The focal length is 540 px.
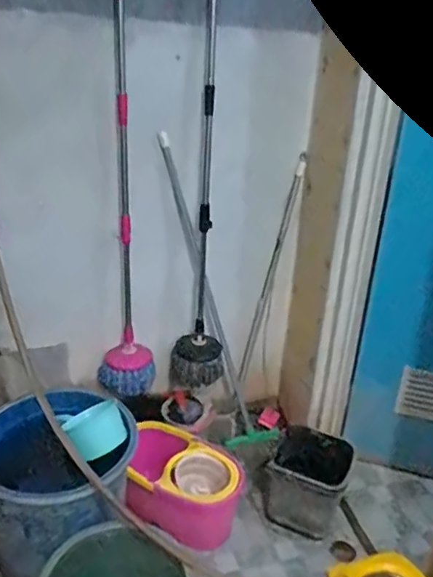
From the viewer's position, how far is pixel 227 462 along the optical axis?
1.748 m

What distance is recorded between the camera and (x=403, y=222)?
1661mm

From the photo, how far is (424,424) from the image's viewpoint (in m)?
1.891

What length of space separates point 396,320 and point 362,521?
2.438ft

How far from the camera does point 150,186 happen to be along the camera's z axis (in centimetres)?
175.3

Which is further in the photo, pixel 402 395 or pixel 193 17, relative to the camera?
pixel 402 395

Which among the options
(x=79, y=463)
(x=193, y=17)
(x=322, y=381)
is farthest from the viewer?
(x=322, y=381)

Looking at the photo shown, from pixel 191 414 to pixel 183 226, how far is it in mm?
693

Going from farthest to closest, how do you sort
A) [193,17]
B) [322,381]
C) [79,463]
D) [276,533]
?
[322,381] > [276,533] > [193,17] > [79,463]

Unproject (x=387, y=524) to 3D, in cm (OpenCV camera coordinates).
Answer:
(59.8, 82.3, 194.4)

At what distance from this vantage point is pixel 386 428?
76.38 inches

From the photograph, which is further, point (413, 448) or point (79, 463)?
point (413, 448)

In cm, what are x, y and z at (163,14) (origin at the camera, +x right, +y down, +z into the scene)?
(-15.9, -81.5, 159.4)

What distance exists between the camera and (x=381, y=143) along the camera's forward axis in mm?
1535

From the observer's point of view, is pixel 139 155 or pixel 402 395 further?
pixel 402 395

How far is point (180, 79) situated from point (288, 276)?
812mm

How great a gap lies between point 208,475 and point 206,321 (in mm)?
519

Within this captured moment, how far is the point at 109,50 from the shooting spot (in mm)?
1931

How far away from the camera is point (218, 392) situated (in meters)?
2.008

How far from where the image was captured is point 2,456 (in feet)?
4.627

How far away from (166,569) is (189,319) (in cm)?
85.2

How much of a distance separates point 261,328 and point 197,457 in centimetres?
56.6

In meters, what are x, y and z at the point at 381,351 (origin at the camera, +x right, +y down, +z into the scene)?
(0.562, 0.214, 1.877)
